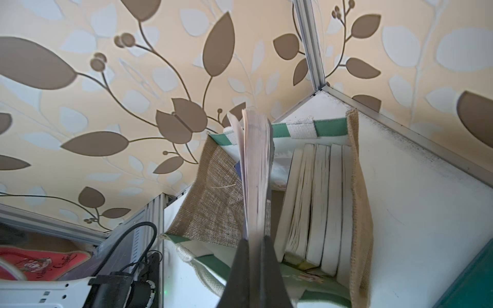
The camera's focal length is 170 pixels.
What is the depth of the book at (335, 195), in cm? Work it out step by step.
Actual size ≈ 14.1 cm
Edges: (329, 274), (339, 145)
Apparent size = sqrt((339 - 329)^2 + (274 - 145)^2) = 129 px
Distance from the camera = focal length * actual size / apparent size = 170 * 14.1 / 129 = 18.6 cm
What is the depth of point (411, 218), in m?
0.317
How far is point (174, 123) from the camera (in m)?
0.565
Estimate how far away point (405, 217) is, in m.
0.321
